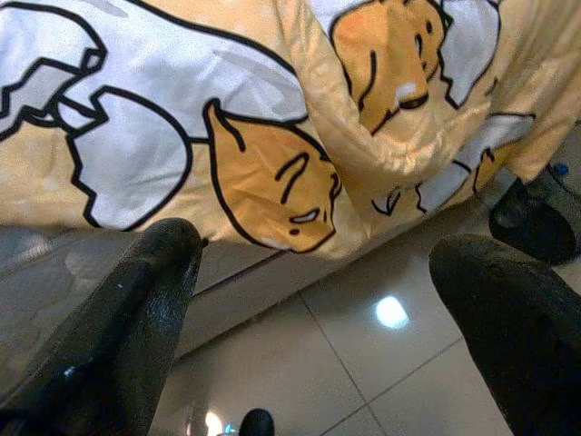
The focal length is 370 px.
**Question:** If you measured from the camera, would the surface at (x=61, y=32) or the surface at (x=408, y=288) be closer?
**Answer:** the surface at (x=61, y=32)

**Question:** Need to know the nearer one: the blanket near (x=273, y=137) or the surface at (x=499, y=348).
**Answer:** the surface at (x=499, y=348)

**Question:** How far back from the lens is the surface at (x=362, y=63)?
**Answer:** 13.3 inches

**Question:** In this picture, how far from the camera is the surface at (x=29, y=153)?
**Answer:** 10.5 inches

**Question:** please estimate depth for the surface at (x=320, y=208)
**Answer:** 13.7 inches

**Question:** How far away from the viewer does the surface at (x=156, y=395) sit?
**Answer:** 3.0 inches

**Question:** I'd like to know the distance between the blanket near (x=273, y=137) and the surface at (x=320, y=208).
**Answer:** 3.3 inches

